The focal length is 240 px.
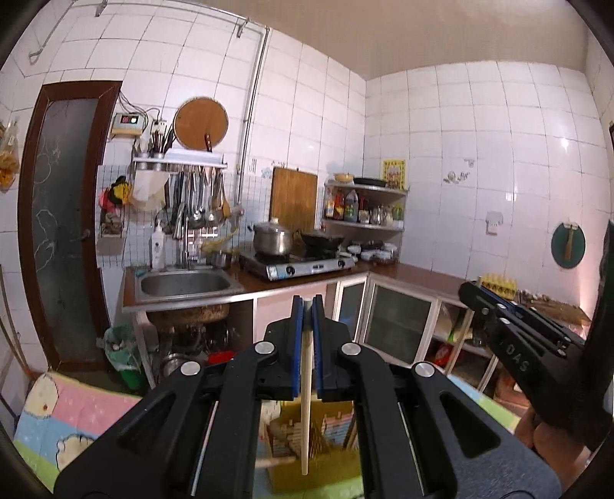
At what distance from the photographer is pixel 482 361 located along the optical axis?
1.20m

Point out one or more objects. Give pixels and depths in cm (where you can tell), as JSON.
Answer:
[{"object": "yellow utensil holder", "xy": [319, 441], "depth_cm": 25.1}, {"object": "pale wooden stick", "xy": [306, 399]}, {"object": "kitchen counter", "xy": [422, 276], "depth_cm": 163.7}]

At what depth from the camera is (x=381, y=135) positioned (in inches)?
84.79

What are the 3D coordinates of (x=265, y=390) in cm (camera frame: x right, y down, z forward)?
(-1.3, 4.7, 6.6)

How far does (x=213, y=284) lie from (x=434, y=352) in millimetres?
1535

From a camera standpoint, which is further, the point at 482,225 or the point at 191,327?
the point at 482,225

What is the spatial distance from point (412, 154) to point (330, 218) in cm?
98.6

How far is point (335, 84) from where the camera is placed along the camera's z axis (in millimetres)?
1931

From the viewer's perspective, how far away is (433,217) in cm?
181.7

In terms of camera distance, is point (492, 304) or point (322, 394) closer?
point (322, 394)

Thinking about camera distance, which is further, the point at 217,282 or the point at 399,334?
the point at 399,334

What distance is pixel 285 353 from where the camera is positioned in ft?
0.26

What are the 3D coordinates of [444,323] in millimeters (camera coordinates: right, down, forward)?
(889, 508, 1292)

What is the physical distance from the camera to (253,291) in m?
1.08

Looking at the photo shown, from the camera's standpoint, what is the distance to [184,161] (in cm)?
118.7

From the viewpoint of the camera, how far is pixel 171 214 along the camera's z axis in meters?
1.23

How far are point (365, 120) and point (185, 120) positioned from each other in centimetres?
186.4

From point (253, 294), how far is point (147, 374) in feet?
2.16
